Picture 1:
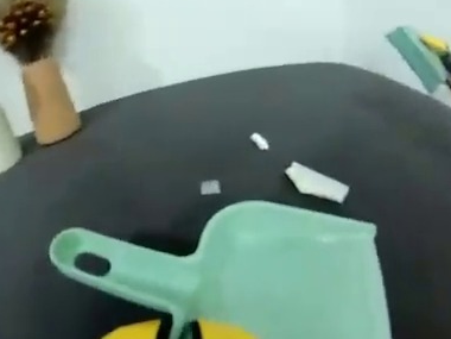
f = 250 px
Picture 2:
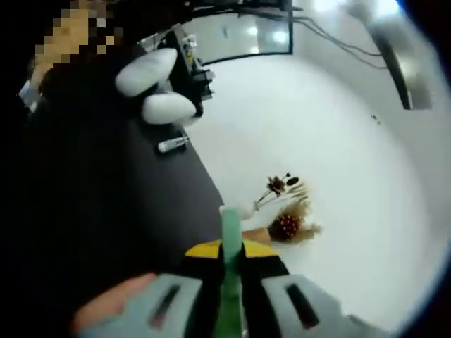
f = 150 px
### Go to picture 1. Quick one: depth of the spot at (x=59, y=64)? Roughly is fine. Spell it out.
forty centimetres

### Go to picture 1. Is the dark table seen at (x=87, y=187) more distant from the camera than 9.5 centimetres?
yes

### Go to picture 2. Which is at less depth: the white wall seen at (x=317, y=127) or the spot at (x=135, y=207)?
the spot at (x=135, y=207)

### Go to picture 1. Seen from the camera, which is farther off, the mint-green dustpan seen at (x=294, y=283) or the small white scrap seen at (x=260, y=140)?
the small white scrap

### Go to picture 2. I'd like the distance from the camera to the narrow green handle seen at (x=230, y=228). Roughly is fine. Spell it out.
ten centimetres

